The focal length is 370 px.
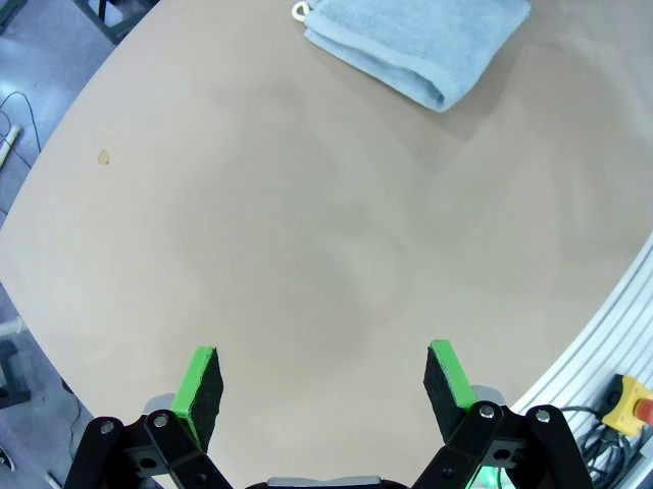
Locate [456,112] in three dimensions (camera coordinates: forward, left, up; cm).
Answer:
(31.5, -12.2, 12.9)

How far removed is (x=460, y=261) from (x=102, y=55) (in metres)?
1.69

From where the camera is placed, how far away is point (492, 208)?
31.5 cm

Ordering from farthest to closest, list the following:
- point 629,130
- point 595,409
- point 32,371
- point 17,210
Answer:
point 32,371
point 595,409
point 17,210
point 629,130

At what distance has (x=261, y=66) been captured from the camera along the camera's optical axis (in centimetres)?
33.0

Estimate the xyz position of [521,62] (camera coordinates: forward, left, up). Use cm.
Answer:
(30.5, -19.9, 19.1)

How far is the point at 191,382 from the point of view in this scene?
0.11 meters

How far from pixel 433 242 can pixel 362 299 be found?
8.1 centimetres

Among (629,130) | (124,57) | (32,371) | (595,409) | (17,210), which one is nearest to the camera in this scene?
(629,130)

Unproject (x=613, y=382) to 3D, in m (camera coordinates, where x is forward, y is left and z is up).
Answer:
(0.430, -0.453, -0.208)

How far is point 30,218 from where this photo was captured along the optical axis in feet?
1.20

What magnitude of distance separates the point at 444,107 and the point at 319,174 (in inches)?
5.12

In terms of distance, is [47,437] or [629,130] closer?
[629,130]

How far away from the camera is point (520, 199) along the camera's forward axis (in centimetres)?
31.2

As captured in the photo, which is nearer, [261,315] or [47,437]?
[261,315]

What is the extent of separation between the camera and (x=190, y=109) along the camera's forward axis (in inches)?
13.33

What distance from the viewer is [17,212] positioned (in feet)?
1.21

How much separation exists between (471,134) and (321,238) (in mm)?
170

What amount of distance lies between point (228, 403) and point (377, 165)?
275 mm

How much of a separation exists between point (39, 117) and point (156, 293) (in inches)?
65.57

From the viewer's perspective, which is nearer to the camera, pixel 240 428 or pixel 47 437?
pixel 240 428

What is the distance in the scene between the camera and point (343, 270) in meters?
0.33

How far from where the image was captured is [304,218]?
1.089 feet
